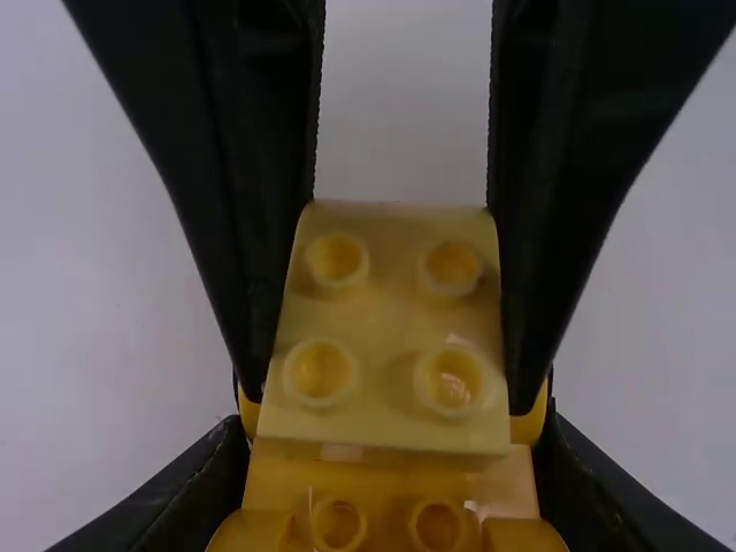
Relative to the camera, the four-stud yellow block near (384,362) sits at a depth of 6 cm.
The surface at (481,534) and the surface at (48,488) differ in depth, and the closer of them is the surface at (481,534).
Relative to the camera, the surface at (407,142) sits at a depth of 15 cm.
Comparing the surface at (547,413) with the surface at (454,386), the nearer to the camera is the surface at (454,386).
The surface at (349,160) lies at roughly 14 cm from the camera.
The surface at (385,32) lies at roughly 18 cm from the camera.
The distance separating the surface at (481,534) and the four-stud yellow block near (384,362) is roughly 3 cm.
